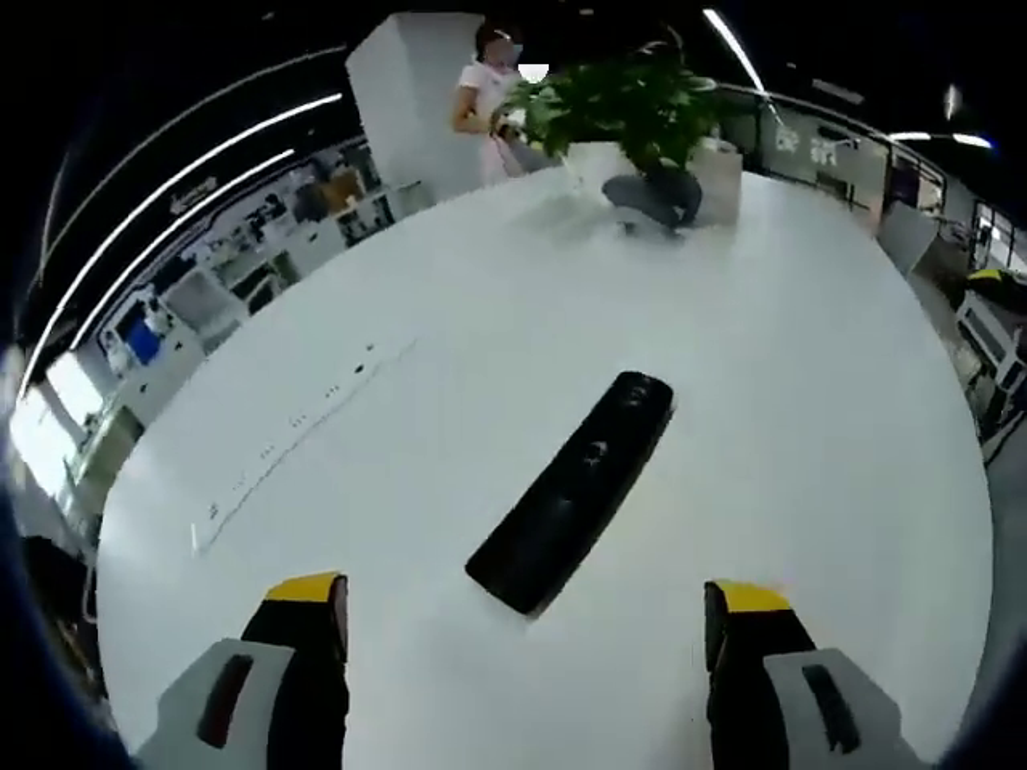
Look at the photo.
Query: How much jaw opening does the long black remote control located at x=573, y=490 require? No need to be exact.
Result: 4 cm
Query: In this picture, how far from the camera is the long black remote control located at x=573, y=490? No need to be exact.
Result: 17 cm
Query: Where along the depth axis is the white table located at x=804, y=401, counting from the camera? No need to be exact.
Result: 19 cm
